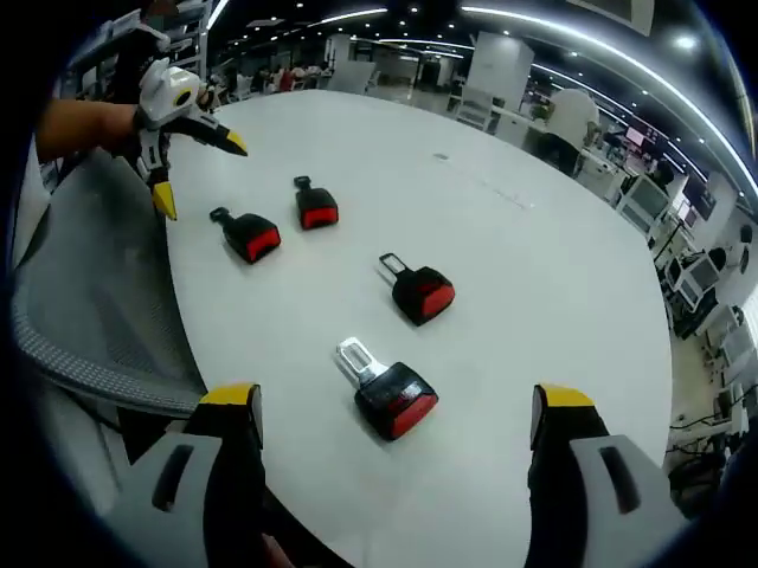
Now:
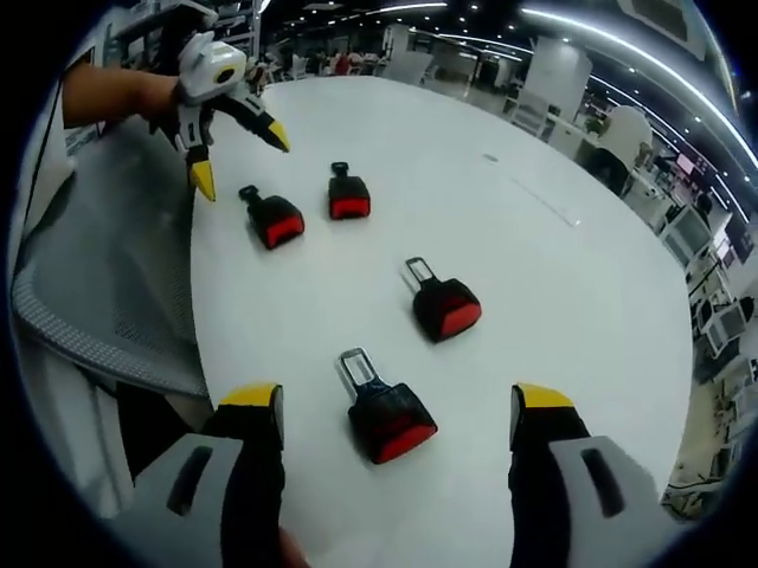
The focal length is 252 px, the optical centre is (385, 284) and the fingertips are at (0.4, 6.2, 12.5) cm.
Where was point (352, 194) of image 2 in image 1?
[319, 204]
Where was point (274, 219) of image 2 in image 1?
[252, 235]
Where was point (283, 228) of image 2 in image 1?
[261, 243]
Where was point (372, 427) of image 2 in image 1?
[378, 407]
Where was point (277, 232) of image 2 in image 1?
[256, 247]
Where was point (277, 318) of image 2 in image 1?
[267, 324]
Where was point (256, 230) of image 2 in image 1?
[234, 247]
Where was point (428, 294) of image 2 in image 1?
[404, 283]
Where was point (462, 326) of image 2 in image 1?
[440, 306]
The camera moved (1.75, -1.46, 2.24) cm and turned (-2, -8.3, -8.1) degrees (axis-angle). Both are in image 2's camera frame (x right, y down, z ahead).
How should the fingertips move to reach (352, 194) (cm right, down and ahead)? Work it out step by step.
In image 1: (319, 204)
Lens distortion: small
Corrected for the turn = (319, 204) rotated by (2, 8.3, 8.1) degrees = (368, 190)
Disparity in x = 368 − 352 = 16 px
Pixels from centre = 368 − 385 = -17 px
Depth = (focal length × move right − pixels from centre × move ahead) ÷ disparity = (252 × 1.75 − (-17) × 2.24) ÷ 16 = (441 − (-38.08)) ÷ 16 = 479.08 ÷ 16 = 29.9 cm
Right of the camera ≈ -4.1 cm
Down from the camera ≈ -11.2 cm
Offset = (right, down, depth) − fingertips = (-4.1, -11.2, 29.9) − (0.4, 6.2, 12.5) = (-4.5, -17.4, 17.4) cm
Would the fingertips close on that exact spot? no
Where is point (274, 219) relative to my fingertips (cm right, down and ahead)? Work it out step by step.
In image 1: (252, 235)
Lens distortion: too large to triangulate
Estimated depth ≈ 25.4 cm
Right of the camera ≈ -12.3 cm
Down from the camera ≈ -7.2 cm
Offset = (right, down, depth) − fingertips = (-12.3, -7.2, 25.4) − (0.4, 6.2, 12.5) = (-12.7, -13.4, 12.9) cm
Would the fingertips close on that exact spot? no
